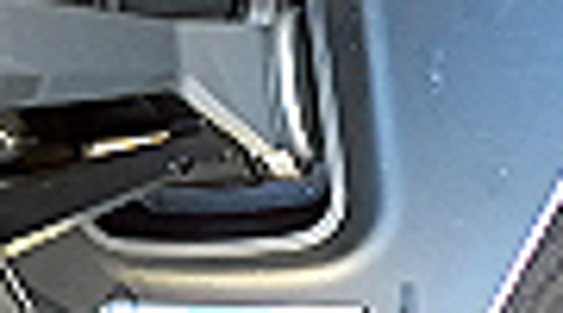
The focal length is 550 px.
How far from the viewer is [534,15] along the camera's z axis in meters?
0.354

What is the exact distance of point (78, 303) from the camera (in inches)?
19.17

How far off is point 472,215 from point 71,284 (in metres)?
0.341

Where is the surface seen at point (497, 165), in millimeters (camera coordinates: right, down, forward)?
(135, 5, 364)

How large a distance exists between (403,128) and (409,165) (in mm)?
26

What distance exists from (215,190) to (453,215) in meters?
0.173

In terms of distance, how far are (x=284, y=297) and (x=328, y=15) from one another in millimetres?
209

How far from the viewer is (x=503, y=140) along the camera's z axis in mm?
362

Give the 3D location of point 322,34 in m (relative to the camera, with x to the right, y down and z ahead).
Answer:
(0.029, -0.089, 0.398)

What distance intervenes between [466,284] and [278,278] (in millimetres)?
126

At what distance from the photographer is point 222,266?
1.385 ft

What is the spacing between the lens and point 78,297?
486 millimetres

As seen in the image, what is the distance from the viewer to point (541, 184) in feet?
1.171

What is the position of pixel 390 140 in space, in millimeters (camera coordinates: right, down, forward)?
(74, -11, 387)

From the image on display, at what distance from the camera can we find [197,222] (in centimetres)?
42.4

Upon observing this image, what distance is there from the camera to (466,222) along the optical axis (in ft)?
1.221

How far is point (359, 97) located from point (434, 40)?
0.062m

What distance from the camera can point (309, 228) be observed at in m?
0.392
